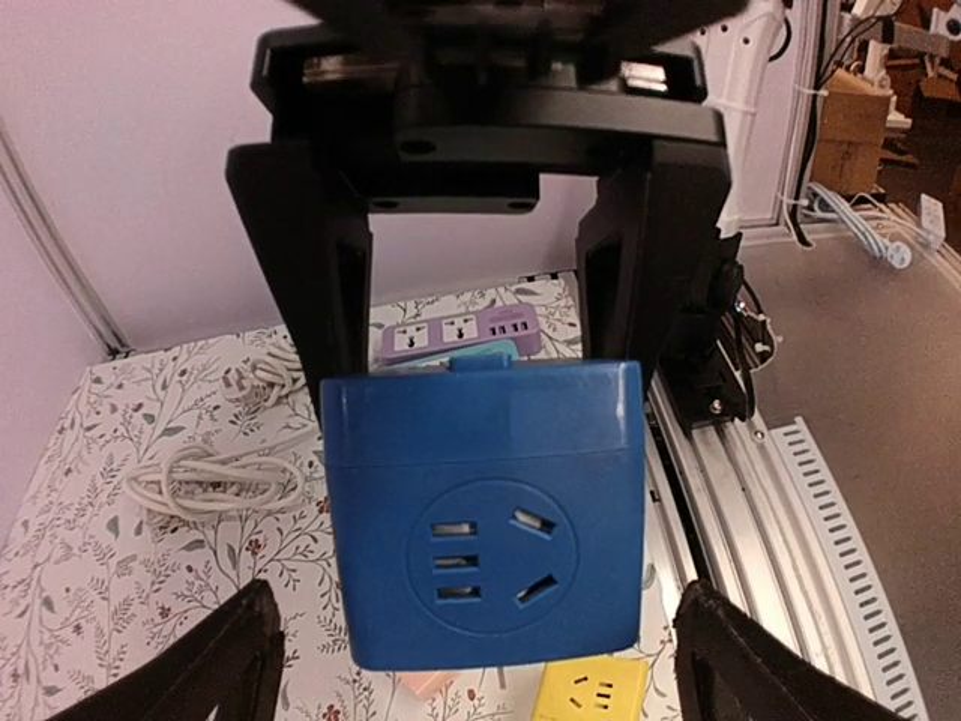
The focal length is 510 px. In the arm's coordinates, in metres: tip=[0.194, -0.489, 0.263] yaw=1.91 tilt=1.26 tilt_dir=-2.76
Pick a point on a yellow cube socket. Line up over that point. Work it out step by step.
Yellow cube socket: pixel (598, 687)
Going straight down, the gripper lands at: (477, 617)
Gap right in the image ~ 0.039 m
Gap up in the image ~ 0.016 m (measured parallel to the ground, though from here the point appears below the landing spot)
Image right, in the arm's axes = (cos(yaw), sin(yaw)) = (cos(1.91), sin(1.91)) = (-0.333, 0.943)
Image up, in the arm's axes = (-sin(yaw), cos(yaw)) = (-0.943, -0.333)
Move = gap right * image right + gap up * image up = 0.039 * (-0.333, 0.943) + 0.016 * (-0.943, -0.333) = (-0.028, 0.031) m
Target = tip + move = (0.194, -0.489) + (-0.028, 0.031) = (0.166, -0.458) m
Length of the move = sqrt((-0.028)**2 + 0.031**2) = 0.042 m
Lined up before the move (within 0.02 m)? 0.042 >= 0.02, so no
